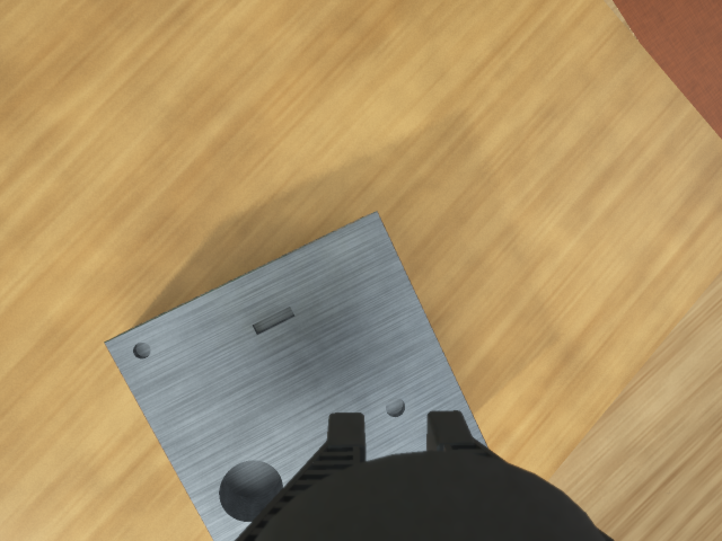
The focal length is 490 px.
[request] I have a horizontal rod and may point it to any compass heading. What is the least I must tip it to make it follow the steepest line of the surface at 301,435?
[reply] 0 degrees
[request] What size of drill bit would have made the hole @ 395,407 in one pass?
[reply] 0.9 cm
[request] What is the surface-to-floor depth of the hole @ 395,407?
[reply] 0.4 cm
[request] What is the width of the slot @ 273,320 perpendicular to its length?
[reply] 0.5 cm
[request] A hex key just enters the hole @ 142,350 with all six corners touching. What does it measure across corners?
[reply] 0.7 cm
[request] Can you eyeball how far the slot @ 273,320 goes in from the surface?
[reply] 0.6 cm
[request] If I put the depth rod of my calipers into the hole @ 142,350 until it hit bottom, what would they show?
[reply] 0.4 cm
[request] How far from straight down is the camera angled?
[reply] 10 degrees
